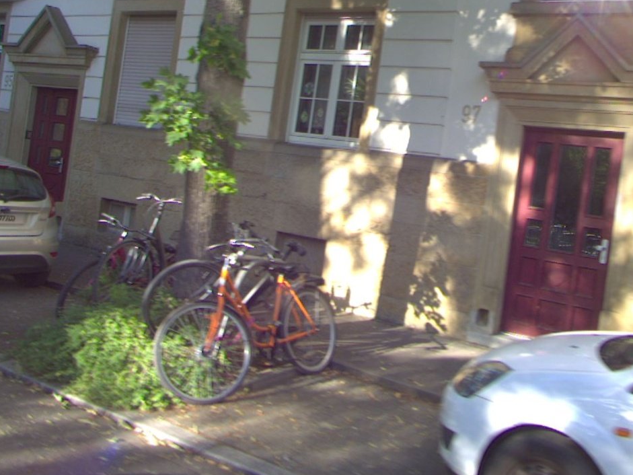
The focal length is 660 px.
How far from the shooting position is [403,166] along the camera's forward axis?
7775 mm

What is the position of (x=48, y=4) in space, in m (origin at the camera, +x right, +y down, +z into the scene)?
(-4.56, -3.88, 11.73)

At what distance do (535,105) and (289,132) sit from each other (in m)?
3.48

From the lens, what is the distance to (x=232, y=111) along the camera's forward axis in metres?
5.21

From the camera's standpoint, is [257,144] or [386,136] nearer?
[386,136]

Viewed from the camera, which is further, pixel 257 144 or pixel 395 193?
pixel 257 144

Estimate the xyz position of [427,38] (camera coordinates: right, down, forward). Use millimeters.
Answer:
(1326, -2275, 7679)

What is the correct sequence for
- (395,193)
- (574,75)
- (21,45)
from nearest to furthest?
(574,75)
(395,193)
(21,45)

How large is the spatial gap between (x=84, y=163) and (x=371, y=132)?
5.24 meters

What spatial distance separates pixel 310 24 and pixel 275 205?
7.93ft

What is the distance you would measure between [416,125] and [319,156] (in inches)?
54.3

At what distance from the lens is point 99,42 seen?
36.0 feet

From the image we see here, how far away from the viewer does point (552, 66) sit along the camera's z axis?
266 inches

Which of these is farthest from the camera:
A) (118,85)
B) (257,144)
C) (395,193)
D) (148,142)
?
(118,85)

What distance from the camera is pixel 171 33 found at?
407 inches

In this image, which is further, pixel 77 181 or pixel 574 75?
pixel 77 181

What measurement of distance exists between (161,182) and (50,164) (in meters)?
3.25

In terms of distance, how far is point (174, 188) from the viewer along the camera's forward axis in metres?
9.87

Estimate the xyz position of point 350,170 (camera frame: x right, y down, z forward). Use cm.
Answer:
(43, -80, 817)

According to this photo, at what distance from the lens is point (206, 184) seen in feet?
17.7

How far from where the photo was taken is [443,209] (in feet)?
24.4

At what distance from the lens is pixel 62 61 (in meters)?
11.3

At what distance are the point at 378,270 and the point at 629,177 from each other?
301cm
